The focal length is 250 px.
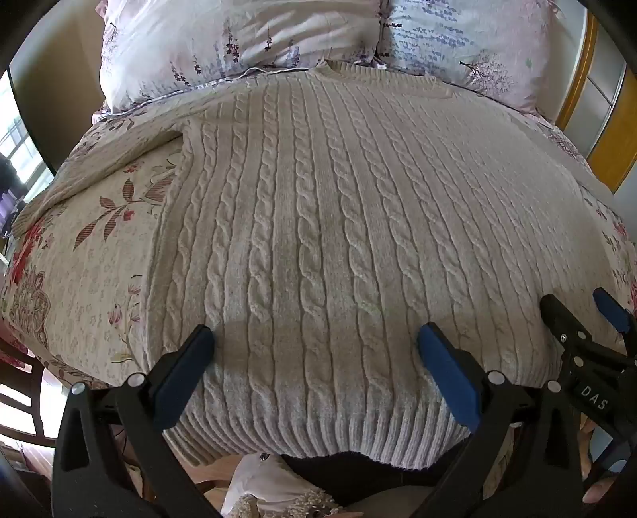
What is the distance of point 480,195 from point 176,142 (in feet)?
0.959

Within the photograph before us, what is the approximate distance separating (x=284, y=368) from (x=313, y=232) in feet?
0.241

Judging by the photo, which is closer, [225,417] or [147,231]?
[225,417]

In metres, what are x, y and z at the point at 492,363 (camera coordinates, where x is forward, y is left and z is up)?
(0.094, -0.091, -0.053)

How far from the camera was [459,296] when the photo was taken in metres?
0.114

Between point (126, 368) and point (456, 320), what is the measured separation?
186 millimetres

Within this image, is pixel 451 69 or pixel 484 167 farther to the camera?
pixel 451 69

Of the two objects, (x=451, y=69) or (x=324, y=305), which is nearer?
(x=324, y=305)

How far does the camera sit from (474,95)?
1.061ft

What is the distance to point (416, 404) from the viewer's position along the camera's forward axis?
9.0 centimetres

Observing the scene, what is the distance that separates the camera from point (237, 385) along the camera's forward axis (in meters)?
0.095

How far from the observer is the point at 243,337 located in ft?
0.348

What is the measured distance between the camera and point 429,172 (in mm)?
165

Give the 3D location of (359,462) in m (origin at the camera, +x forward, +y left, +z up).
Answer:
(0.090, -0.021, -0.101)

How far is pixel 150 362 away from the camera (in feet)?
0.315

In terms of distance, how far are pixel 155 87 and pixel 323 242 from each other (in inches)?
16.76

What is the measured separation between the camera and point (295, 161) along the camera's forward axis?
0.170 metres

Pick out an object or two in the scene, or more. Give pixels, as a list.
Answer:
- flowered bedspread (80, 259)
- cream cable-knit sweater (319, 223)
- chair (21, 388)
